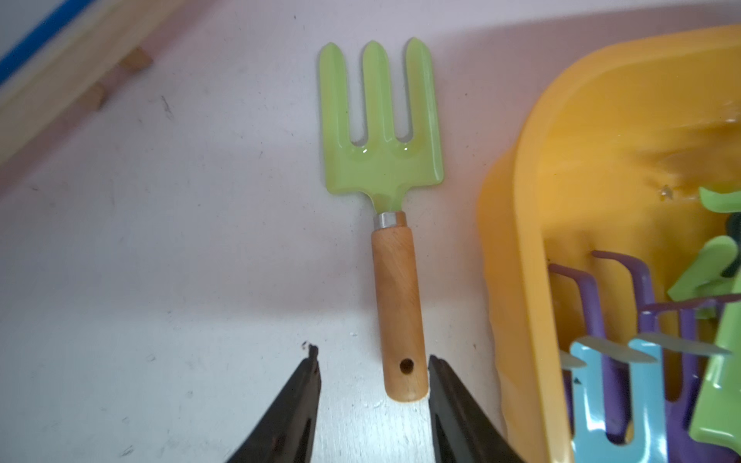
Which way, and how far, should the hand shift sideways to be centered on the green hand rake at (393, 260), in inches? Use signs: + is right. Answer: +0.4
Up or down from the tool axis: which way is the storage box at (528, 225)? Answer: up
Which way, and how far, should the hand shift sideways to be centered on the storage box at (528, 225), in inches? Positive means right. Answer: +2.0
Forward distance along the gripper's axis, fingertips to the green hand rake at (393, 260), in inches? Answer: 1.9
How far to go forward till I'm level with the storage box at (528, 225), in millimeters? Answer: 15
